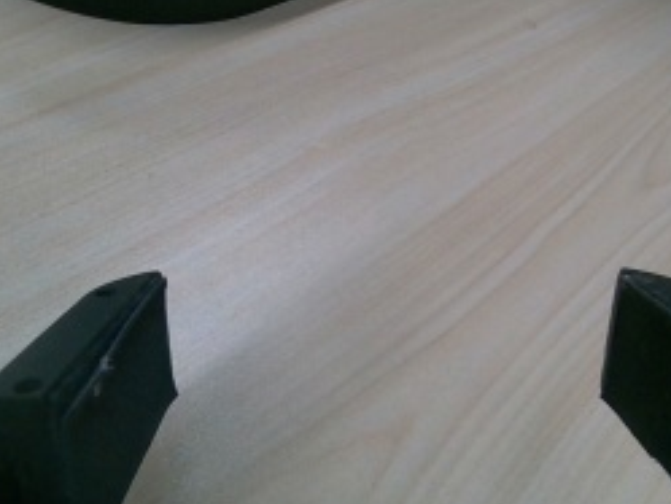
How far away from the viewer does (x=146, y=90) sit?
0.167 m

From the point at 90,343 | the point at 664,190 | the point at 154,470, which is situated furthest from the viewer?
the point at 664,190

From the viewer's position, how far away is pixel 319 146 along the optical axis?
17.7 cm

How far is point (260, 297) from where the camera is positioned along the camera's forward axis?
0.148 metres

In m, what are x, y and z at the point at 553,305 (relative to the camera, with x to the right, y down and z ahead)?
(0.066, 0.016, 0.176)

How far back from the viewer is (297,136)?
177 mm

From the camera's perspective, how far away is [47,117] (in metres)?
0.153

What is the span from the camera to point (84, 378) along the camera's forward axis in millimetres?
68

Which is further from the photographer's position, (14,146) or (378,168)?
(378,168)

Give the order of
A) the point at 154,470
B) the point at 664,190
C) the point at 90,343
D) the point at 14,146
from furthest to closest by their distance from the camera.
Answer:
the point at 664,190 > the point at 14,146 > the point at 154,470 > the point at 90,343

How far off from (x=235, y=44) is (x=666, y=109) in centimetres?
18.0

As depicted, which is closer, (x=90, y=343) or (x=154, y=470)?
(x=90, y=343)

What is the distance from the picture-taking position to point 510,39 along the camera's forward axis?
0.769 ft

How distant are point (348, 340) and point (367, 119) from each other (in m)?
0.076

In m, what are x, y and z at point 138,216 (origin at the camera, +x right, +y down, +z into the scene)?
(-0.050, -0.009, 0.148)

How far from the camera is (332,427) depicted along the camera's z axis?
0.453ft

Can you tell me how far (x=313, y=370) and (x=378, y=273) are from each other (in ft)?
0.113

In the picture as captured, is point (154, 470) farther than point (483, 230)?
No

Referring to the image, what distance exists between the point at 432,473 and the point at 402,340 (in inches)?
1.33

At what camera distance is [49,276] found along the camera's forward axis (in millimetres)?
134

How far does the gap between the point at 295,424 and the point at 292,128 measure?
0.088 meters

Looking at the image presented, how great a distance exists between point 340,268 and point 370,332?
0.064 ft

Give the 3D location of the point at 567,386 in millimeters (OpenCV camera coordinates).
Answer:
(65, 38, 164)
